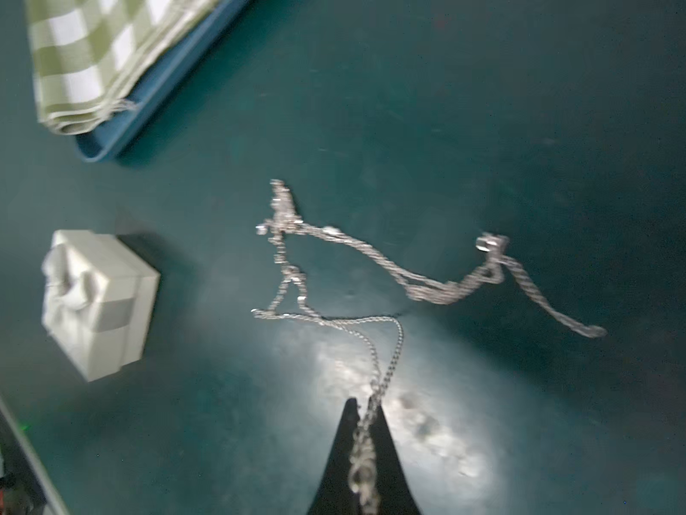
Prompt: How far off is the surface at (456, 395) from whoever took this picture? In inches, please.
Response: Estimated at 4.9 inches.

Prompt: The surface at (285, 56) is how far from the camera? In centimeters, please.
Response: Estimated at 16.6 centimeters.

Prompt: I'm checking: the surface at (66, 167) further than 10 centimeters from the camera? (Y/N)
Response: Y.

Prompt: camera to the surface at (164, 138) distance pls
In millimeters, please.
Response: 219 millimeters from the camera.

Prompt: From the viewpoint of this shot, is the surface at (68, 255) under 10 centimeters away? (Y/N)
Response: N.

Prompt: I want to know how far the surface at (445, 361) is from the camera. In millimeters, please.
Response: I'd estimate 128 millimeters.

